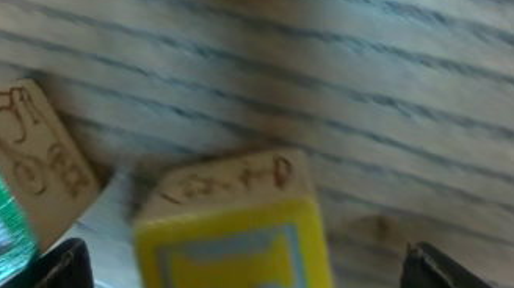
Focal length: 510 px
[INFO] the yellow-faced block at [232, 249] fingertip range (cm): 1.9
